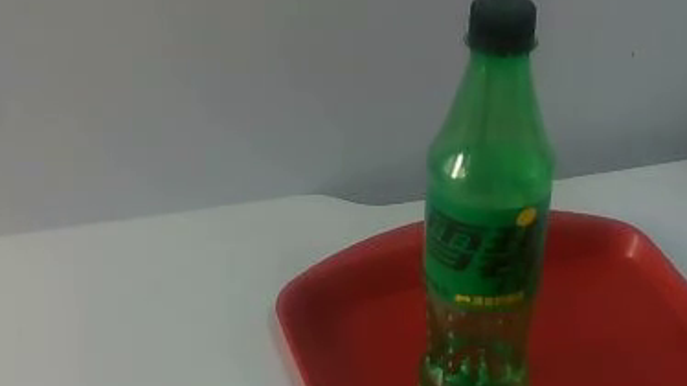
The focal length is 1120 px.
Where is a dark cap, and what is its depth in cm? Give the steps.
Position in the image: (500, 19)
Opposite edges: (469, 23), (535, 23)
Size in pixels = 535 - 469 = 66 px
Actual size ≈ 2.8 cm
Distance from the camera = focal length × actual size / size in pixels = 1120 × 2.8 / 66 = 47.5 cm
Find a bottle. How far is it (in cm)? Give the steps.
Position in the image: (489, 195)
Opposite edges: (426, 211), (547, 217)
Size in pixels = √((547 - 426)² + (217 - 211)²) = 121 px
Actual size ≈ 5.8 cm
Distance from the camera = focal length × actual size / size in pixels = 1120 × 5.8 / 121 = 53.7 cm
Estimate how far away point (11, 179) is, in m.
0.73
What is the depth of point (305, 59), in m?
0.74
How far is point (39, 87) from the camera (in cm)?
69.8
